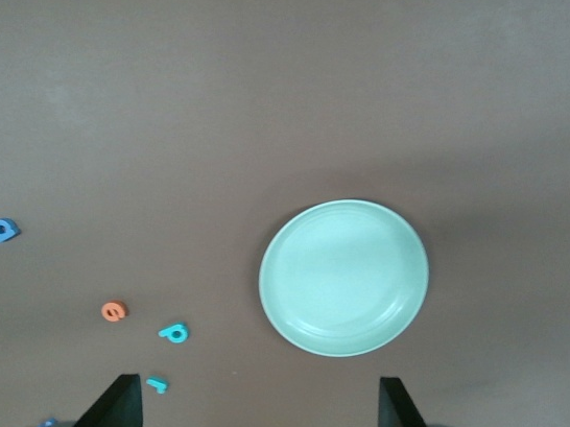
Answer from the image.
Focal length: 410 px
the glossy mint-green plate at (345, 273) L-R distance from jaws: Right: 3.2 inches
axial distance tip to the glossy mint-green plate: 13.0 inches
